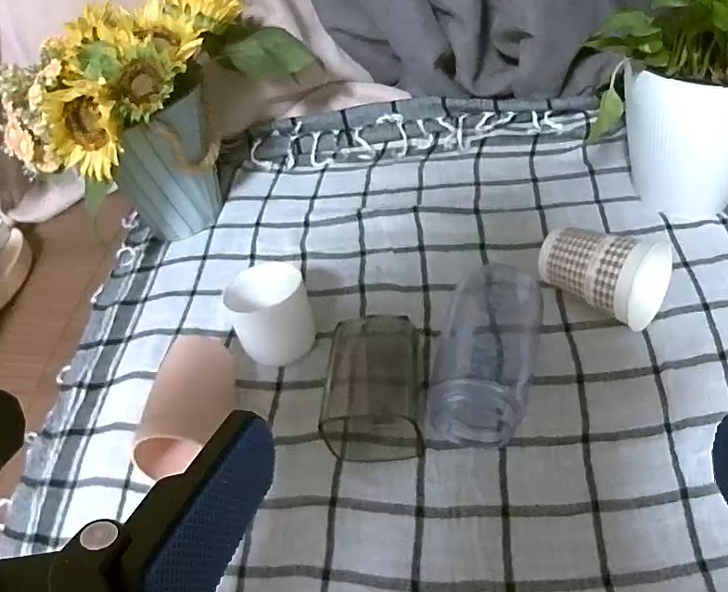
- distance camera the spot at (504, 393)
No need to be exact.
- About 0.40 m.
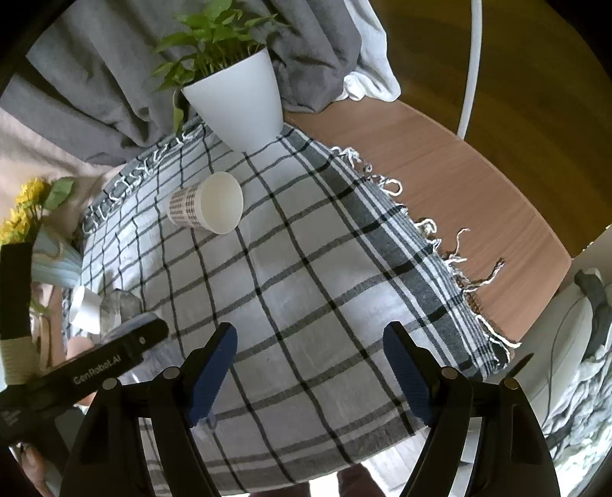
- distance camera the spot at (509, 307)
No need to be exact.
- About 0.17 m.
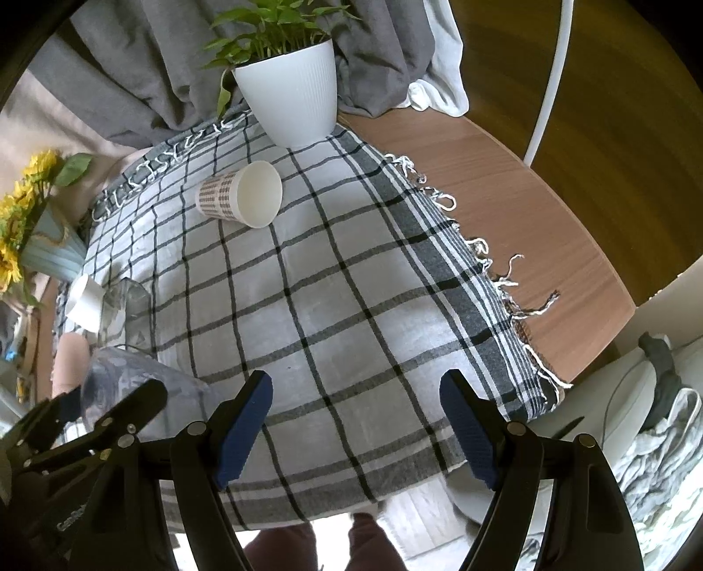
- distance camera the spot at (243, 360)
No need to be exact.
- About 0.23 m.
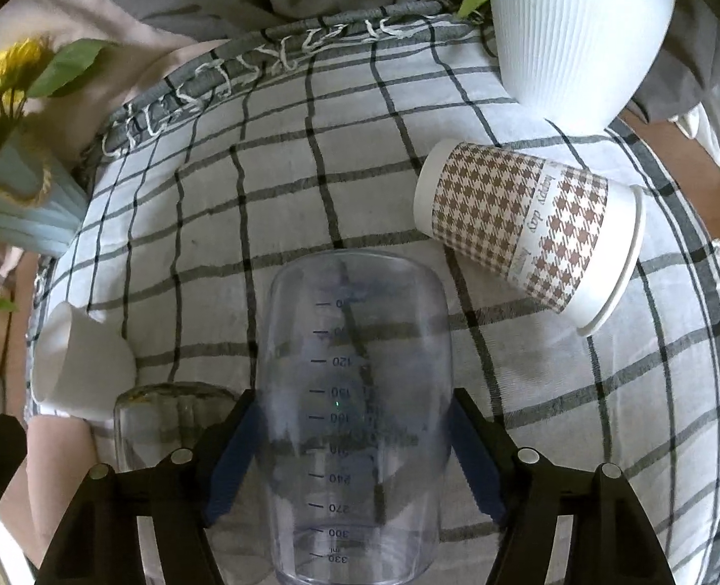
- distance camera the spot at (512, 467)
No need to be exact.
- About 0.07 m.
